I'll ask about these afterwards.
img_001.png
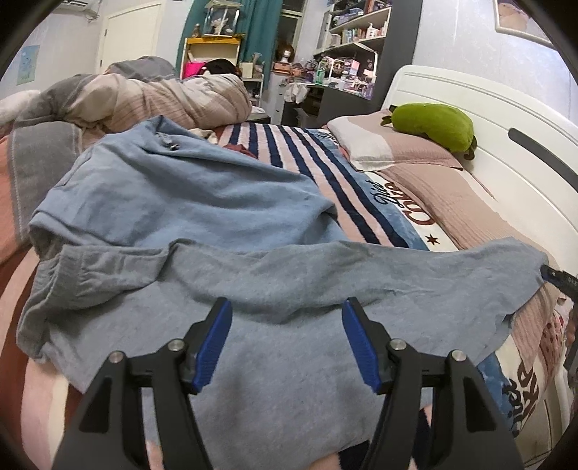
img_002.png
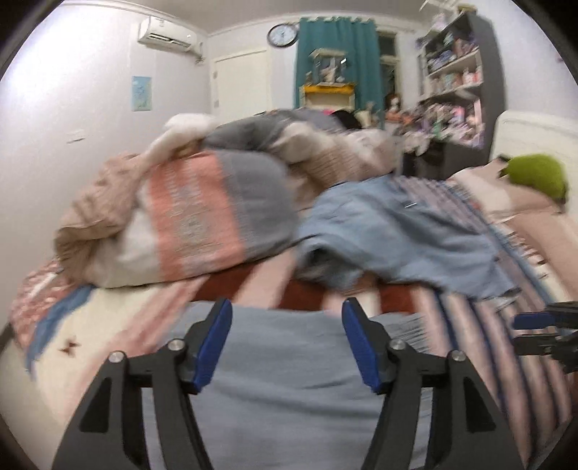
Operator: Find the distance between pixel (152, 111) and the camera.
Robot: approx. 68.8 in
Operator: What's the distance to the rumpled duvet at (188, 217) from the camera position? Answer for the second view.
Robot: approx. 14.7 in
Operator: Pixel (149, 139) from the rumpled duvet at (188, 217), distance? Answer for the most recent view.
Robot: approx. 86.5 in
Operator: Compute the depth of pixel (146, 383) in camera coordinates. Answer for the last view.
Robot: approx. 2.3 in
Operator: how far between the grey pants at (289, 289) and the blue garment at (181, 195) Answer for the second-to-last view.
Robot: approx. 7.5 in
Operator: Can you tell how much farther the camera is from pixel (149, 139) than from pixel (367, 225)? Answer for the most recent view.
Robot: approx. 57.8 in
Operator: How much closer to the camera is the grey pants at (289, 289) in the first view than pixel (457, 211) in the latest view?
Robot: 18.0 in
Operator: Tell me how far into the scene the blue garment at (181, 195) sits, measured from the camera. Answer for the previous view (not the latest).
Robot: approx. 10.7 in
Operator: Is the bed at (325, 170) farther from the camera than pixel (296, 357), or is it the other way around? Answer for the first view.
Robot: the bed at (325, 170)
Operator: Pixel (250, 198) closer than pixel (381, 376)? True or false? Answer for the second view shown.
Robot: false
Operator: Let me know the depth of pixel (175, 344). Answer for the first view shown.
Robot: approx. 2.9 in
